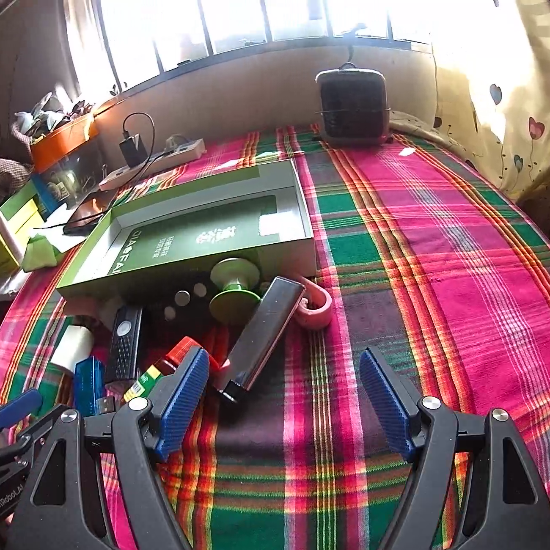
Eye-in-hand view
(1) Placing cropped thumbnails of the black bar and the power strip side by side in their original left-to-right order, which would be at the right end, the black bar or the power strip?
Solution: the black bar
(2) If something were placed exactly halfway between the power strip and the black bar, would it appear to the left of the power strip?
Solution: no
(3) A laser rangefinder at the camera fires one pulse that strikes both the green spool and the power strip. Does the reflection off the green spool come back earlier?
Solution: yes
